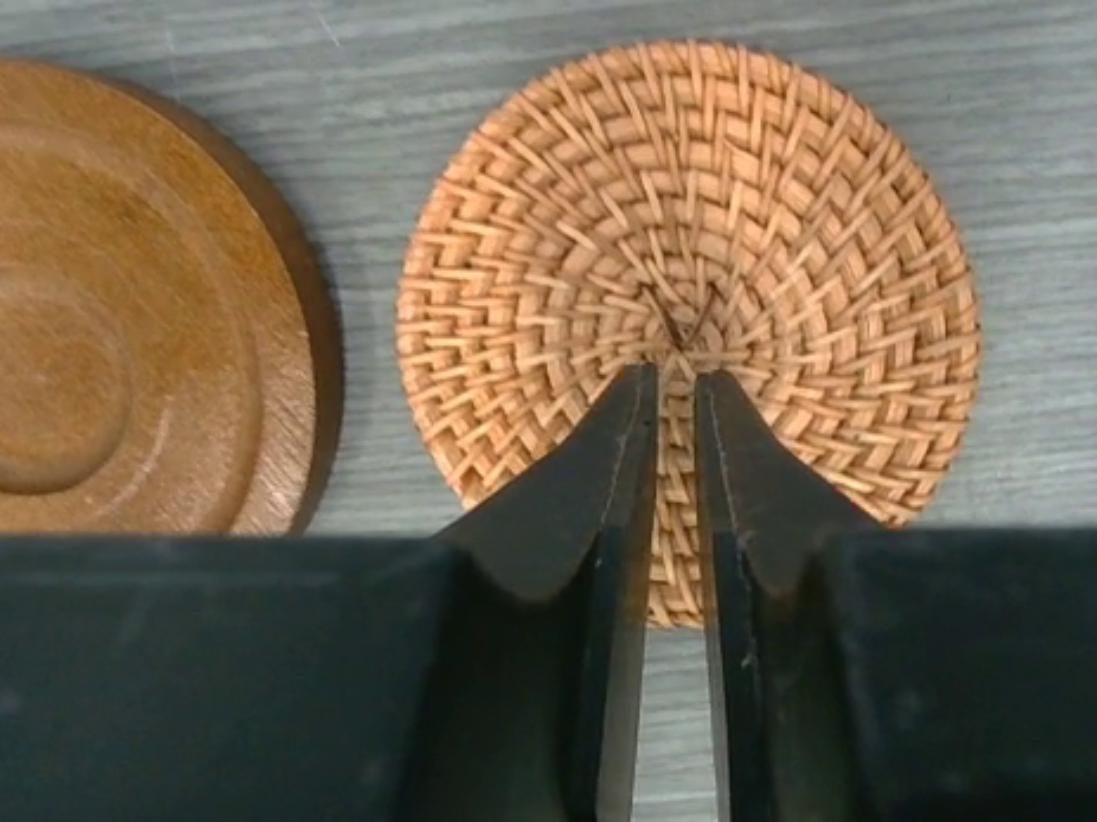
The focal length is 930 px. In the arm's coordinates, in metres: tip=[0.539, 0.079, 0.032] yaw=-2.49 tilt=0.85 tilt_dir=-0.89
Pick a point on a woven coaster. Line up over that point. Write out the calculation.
Woven coaster: at (690, 207)
Spot straight below the gripper: (674, 382)
Error right in the image: about 0.003 m
Error up in the image: about 0.029 m
Image right, in the arm's axes = (cos(yaw), sin(yaw)) = (cos(-2.49), sin(-2.49)) = (-0.795, -0.606)
Image up, in the arm's axes = (-sin(yaw), cos(yaw)) = (0.606, -0.795)
Move = error right * image right + error up * image up = 0.003 * (-0.795, -0.606) + 0.029 * (0.606, -0.795) = (0.015, -0.025) m
Goal = tip + move = (0.539, 0.079) + (0.015, -0.025) = (0.554, 0.054) m
Length of the move = sqrt(0.015^2 + (-0.025)^2) = 0.029 m
Lined up to begin with (within 0.02 m)? 0.029 >= 0.02, so no
